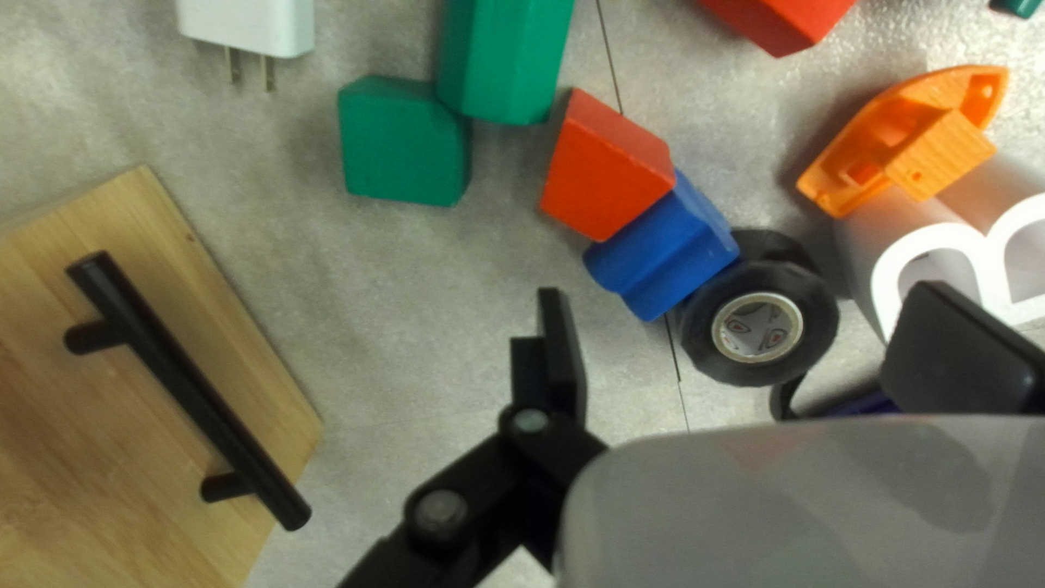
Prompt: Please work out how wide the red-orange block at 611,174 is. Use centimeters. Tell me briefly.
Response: Measured across, the red-orange block at 611,174 comes to 3.5 centimetres.

